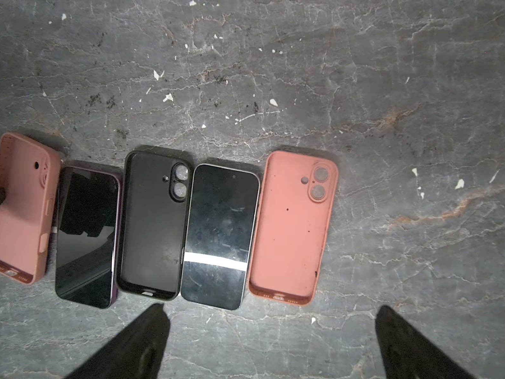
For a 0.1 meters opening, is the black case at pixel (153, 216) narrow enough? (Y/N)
Y

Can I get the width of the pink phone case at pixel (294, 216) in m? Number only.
0.077

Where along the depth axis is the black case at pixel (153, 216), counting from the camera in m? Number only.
0.240

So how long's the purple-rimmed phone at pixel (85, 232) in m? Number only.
0.155

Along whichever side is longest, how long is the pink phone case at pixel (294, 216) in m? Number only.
0.154

